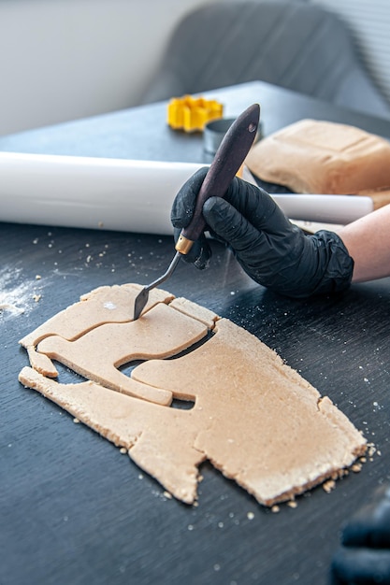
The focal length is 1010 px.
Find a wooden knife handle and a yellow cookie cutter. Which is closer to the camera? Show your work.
Wooden knife handle: at (221, 171), depth: about 74.2 cm
Yellow cookie cutter: at (192, 112), depth: about 114.7 cm
Compare the depths: 74.2 < 114.7
Answer: wooden knife handle
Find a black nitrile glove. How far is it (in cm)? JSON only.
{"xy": [265, 241], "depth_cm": 79.5}
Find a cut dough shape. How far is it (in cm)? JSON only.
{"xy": [207, 375], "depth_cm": 72.5}
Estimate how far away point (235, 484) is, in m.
0.654
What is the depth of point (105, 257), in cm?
88.7
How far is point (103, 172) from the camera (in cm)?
90.1
